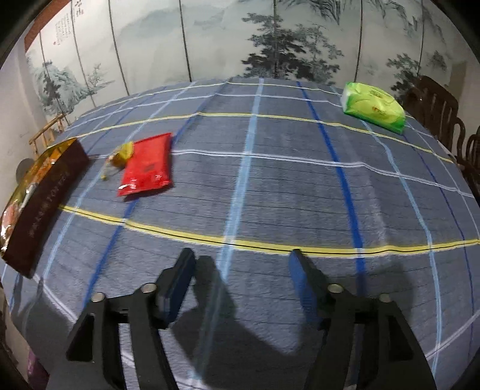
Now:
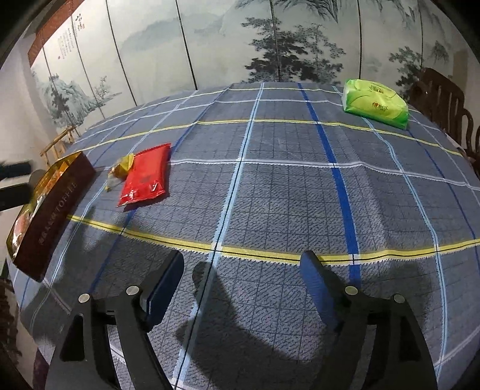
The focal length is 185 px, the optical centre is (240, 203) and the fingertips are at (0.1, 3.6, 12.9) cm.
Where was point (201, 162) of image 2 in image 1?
[206, 153]
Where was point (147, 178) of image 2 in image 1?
[149, 168]
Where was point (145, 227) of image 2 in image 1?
[149, 219]
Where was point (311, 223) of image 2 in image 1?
[320, 217]
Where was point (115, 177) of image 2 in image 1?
[112, 166]
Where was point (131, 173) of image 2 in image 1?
[131, 162]
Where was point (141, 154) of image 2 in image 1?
[141, 143]
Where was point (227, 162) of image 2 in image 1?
[233, 155]
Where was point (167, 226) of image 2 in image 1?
[173, 219]
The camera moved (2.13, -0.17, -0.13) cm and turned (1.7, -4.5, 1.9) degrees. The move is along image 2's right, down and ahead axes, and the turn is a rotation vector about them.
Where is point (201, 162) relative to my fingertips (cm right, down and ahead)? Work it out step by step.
Same point in image 1: (206, 153)
Lens distortion: small
Corrected for the turn = (206, 153) rotated by (-1.7, 4.5, -1.9) degrees = (220, 160)
Disparity in x = 220 - 201 = 19 px
Pixels from centre = 220 - 240 = -20 px
Depth = (focal length * move right - pixels from centre * move ahead) / disparity = (185 * 2.13 - (-20) * (-0.13)) / 19 = (394.05 - 2.6) / 19 = 391.45 / 19 = 20.6 cm
Right of the camera ≈ -4.5 cm
Down from the camera ≈ -4.7 cm
From the fingertips = (right, down, depth) - fingertips = (-4.5, -4.7, 20.6) - (0.1, 3.6, 12.9) = (-4.6, -8.3, 7.7) cm
Would closing now pinch that exact spot? no
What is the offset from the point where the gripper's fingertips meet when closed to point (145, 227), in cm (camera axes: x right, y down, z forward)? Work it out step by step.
Same point in image 1: (149, 219)
Lens distortion: too large to triangulate
Depth ≈ 16.0 cm
Right of the camera ≈ -9.2 cm
Down from the camera ≈ 2.3 cm
From the fingertips = (right, down, depth) - fingertips = (-9.2, 2.3, 16.0) - (0.1, 3.6, 12.9) = (-9.3, -1.3, 3.1) cm
Would closing now pinch that exact spot? no
